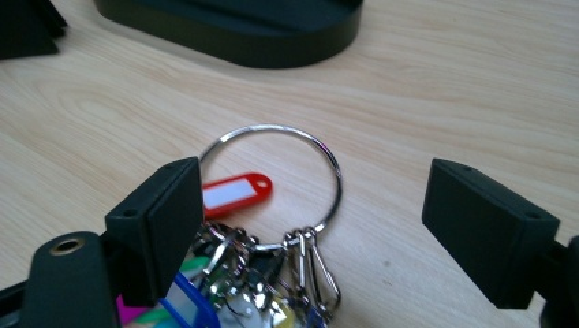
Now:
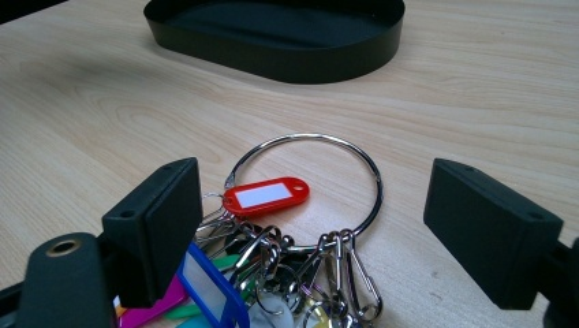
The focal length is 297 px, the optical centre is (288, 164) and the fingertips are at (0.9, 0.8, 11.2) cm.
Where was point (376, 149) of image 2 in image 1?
[335, 141]
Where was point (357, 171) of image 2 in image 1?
[317, 165]
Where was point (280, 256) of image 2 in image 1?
[247, 256]
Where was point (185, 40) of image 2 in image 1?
[133, 13]
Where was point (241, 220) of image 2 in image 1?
[206, 220]
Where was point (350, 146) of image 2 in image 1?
[311, 139]
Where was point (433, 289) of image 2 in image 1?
[385, 276]
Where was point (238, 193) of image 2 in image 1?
[204, 191]
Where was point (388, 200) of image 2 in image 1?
[347, 193]
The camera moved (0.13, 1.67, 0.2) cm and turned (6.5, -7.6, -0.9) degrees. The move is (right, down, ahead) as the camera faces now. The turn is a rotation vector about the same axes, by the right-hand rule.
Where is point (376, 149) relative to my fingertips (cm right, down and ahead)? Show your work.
Match in image 1: (335, 141)
Lens distortion: small
Without the rotation = (335, 141) rotated by (-6.5, 7.6, 0.9) degrees = (376, 176)
Parallax in y = 176 - 149 = 27 px
Pixels from centre = 176 - 164 = 12 px
Depth = (focal length × move down - pixels from centre × move ahead) / parallax = (297 × 1.67 - 12 × 0.2) / 27 = (495.99 - 2.4) / 27 = 493.59 / 27 = 18.3 cm
Right of the camera = (x - centre x) × depth / focal length = (376 - 288) × 18.3 / 297 = 5.4 cm
Down from the camera = (y - centre y) × depth / focal length = (149 - 164) × 18.3 / 297 = -0.9 cm
Offset = (right, down, depth) - fingertips = (5.4, -0.9, 18.3) - (0.9, 0.8, 11.2) = (4.5, -1.7, 7.1) cm
Would the fingertips close on that exact spot? no
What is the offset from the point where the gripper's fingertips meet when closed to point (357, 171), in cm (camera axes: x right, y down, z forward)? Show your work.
Match in image 1: (317, 165)
Lens distortion: small
Without the rotation = (317, 165) rotated by (-6.5, 7.6, 0.9) degrees = (358, 200)
Parallax in y = 200 - 171 = 29 px
Pixels from centre = 200 - 164 = 36 px
Depth = (focal length × move down - pixels from centre × move ahead) / parallax = (297 × 1.67 - 36 × 0.2) / 29 = (495.99 - 7.2) / 29 = 488.79 / 29 = 16.9 cm
Right of the camera = (x - centre x) × depth / focal length = (357 - 288) × 16.9 / 297 = 3.9 cm
Down from the camera = (y - centre y) × depth / focal length = (171 - 164) × 16.9 / 297 = 0.4 cm
Offset = (right, down, depth) - fingertips = (3.9, 0.4, 16.9) - (0.9, 0.8, 11.2) = (3.0, -0.4, 5.7) cm
Would the fingertips close on that exact spot? no
